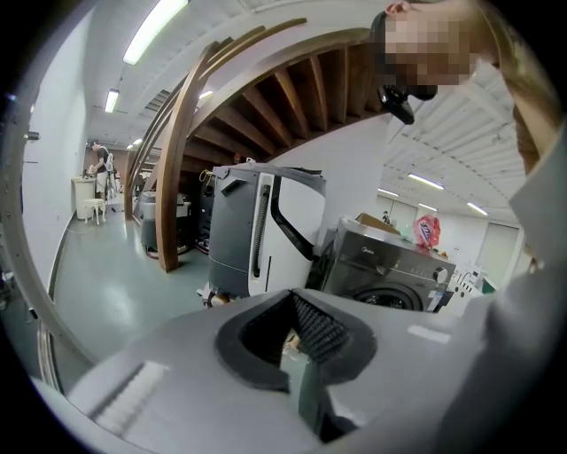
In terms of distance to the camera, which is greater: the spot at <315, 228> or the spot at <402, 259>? The spot at <315, 228>.
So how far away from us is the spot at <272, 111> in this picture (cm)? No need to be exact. 107 cm.
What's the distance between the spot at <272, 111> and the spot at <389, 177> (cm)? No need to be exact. 472 cm.
